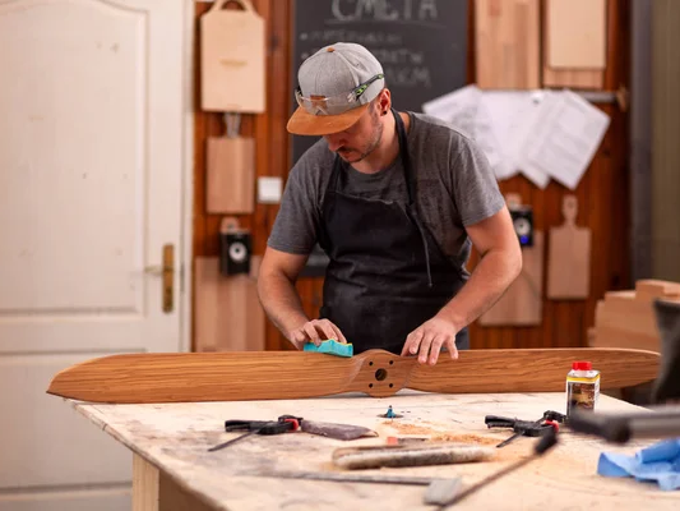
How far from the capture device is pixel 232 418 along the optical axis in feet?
7.87

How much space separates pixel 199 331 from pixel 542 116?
5.70ft

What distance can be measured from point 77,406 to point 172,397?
220 millimetres

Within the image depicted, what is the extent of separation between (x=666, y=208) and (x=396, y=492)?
3.37 meters

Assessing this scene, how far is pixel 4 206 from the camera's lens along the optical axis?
427 cm

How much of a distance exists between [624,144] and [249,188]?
1.71m

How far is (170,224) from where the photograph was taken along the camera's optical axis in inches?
175

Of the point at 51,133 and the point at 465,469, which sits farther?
the point at 51,133

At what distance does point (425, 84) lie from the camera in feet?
15.2

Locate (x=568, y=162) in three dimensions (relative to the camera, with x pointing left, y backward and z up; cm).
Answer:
(-100, -483, 40)

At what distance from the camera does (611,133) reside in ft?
16.1

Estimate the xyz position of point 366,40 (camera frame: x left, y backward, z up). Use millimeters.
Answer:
(-110, -4546, 882)

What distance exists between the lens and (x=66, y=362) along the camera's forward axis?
4.33 meters

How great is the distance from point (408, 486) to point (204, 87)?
2827 millimetres

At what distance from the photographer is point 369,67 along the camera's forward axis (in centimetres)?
291

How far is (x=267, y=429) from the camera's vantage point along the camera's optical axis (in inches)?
87.0

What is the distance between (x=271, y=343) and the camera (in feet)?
14.9

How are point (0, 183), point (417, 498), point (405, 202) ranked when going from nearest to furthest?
point (417, 498) → point (405, 202) → point (0, 183)

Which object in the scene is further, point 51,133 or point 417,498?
point 51,133

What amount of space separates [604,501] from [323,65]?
1.50m

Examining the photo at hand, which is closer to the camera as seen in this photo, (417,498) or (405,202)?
(417,498)

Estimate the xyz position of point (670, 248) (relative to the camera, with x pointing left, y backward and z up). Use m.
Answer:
(-1.43, -4.80, 0.03)

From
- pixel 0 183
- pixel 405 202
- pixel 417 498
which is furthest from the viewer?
pixel 0 183
